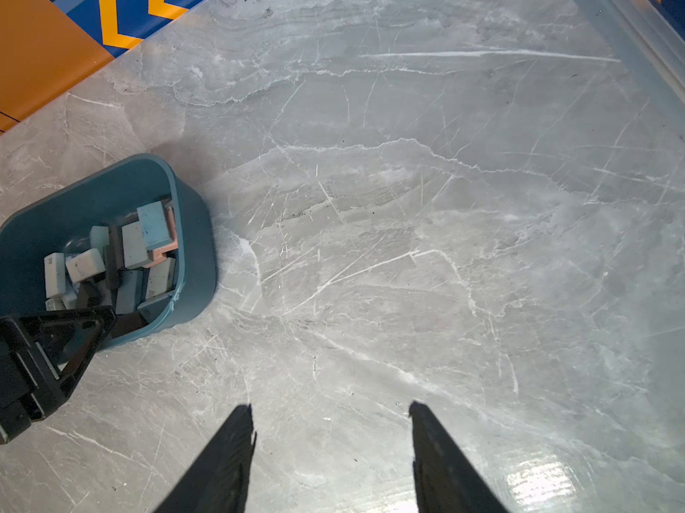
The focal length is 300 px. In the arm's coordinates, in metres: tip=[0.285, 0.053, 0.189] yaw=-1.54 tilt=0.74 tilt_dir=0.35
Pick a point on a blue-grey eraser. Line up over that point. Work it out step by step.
Blue-grey eraser: at (152, 216)
Going straight down, the gripper lands at: (390, 360)
Offset right in the picture ≈ -0.233 m
Offset up in the picture ≈ 0.128 m
Picture right, in the arm's axes = (cos(yaw), sin(yaw)) = (cos(-1.54), sin(-1.54)) = (0.031, -1.000)
Picture up, in the arm's axes = (-sin(yaw), cos(yaw)) = (1.000, 0.031)
Move = offset right · picture right + offset up · picture up = -0.233 · (0.031, -1.000) + 0.128 · (1.000, 0.031) = (0.121, 0.237) m
Target = tip + move = (0.285, 0.053) + (0.121, 0.237) = (0.406, 0.290) m
Length of the move = √(0.121² + 0.237²) = 0.266 m
Lined up already (within 0.02 m)? 0.266 ≥ 0.02, so no
